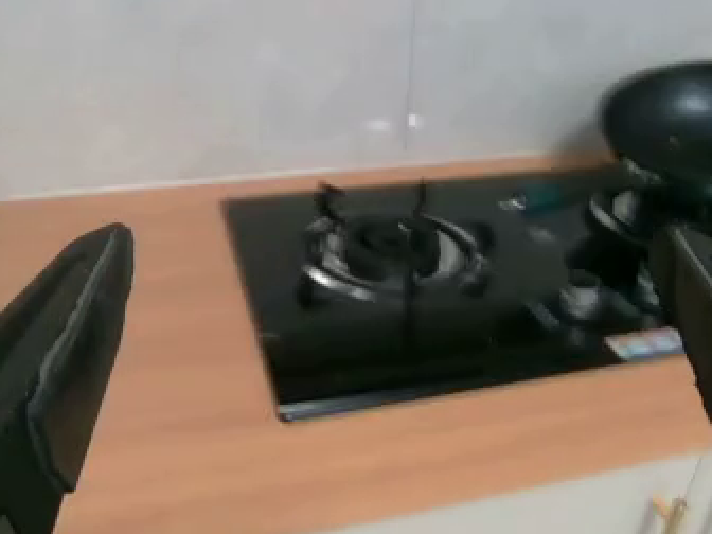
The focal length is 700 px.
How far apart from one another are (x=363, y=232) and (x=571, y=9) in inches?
17.99

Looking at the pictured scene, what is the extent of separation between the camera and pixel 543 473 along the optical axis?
510mm

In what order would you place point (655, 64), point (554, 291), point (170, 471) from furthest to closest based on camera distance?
point (655, 64), point (554, 291), point (170, 471)

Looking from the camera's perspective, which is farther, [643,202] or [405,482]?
[643,202]

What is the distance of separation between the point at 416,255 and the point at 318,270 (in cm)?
10.3

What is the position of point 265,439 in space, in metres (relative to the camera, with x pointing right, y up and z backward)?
(-0.068, -0.130, -0.523)

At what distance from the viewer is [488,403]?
22.27 inches

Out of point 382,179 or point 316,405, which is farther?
point 382,179

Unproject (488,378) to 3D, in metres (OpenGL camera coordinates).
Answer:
(0.112, -0.094, -0.590)

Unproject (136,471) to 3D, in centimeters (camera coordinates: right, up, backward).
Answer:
(-15.6, -14.5, -49.2)

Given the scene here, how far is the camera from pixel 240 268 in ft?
2.390

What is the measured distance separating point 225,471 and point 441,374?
0.658 ft

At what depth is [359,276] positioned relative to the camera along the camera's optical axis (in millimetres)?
714

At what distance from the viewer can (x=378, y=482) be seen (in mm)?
495

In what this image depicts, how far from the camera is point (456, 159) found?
39.91 inches

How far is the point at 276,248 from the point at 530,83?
465mm

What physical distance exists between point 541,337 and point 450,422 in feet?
0.489

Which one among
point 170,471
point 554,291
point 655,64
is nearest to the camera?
point 170,471

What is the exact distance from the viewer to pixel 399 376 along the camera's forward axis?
1.933ft

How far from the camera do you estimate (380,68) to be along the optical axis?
90.9 cm

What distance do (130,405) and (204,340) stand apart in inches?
3.88

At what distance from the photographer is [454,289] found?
2.314 ft

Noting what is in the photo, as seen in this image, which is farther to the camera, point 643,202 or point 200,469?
point 643,202
